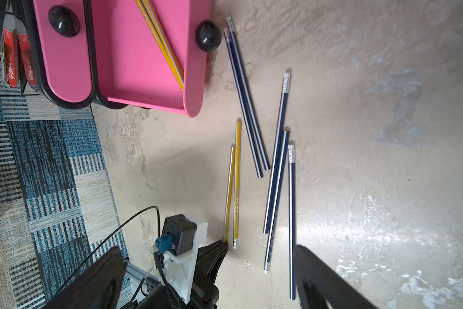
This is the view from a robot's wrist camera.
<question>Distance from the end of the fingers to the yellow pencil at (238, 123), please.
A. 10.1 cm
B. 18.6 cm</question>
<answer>B.</answer>
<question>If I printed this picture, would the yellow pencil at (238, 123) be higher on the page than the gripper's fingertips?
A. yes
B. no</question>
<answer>A.</answer>
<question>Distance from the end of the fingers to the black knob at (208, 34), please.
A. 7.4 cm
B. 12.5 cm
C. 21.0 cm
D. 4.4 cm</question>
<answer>C.</answer>
